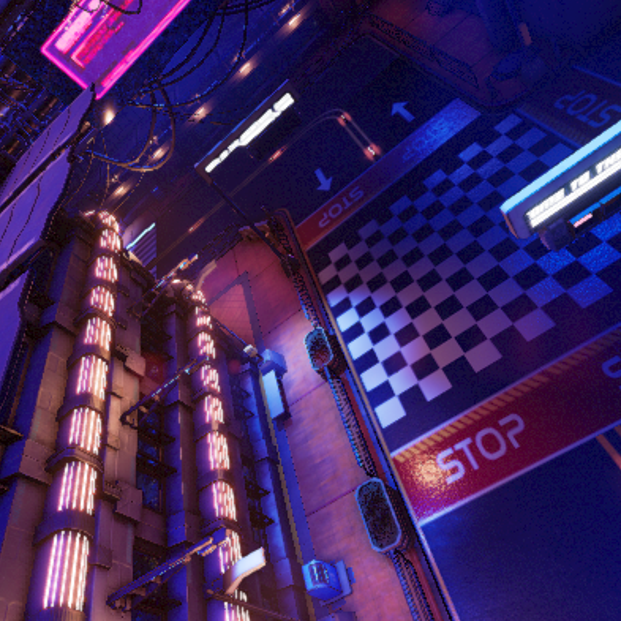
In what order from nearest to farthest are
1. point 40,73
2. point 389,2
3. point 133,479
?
point 133,479 < point 40,73 < point 389,2

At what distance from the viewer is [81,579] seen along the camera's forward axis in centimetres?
831

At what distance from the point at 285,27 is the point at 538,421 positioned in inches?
1487

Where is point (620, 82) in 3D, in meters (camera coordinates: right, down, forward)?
(11.68, -8.50, 21.33)

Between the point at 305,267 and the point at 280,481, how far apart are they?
11.5 m

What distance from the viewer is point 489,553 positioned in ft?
44.1

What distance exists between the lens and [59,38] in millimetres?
18664

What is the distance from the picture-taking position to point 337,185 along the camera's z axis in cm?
2955

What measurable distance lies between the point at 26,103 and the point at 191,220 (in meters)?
19.3

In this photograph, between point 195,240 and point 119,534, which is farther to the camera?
point 195,240

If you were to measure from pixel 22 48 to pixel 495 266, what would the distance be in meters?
18.7

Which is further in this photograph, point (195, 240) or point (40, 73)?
point (195, 240)

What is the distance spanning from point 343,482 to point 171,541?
22.2 feet

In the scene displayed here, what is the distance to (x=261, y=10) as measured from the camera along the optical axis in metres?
37.9

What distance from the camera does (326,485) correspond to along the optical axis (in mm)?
17490

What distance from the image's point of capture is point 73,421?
10.9m

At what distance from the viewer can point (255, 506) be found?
1752 cm

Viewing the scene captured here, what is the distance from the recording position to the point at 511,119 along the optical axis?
2393 cm

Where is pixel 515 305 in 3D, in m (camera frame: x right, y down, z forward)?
(6.88, -0.05, 17.84)

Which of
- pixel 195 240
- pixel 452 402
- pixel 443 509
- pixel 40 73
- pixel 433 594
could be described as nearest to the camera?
pixel 433 594

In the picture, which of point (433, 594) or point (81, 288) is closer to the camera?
point (433, 594)

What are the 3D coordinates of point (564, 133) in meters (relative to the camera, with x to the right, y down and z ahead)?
(9.81, -6.74, 21.45)

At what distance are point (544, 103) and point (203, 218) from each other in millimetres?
23692
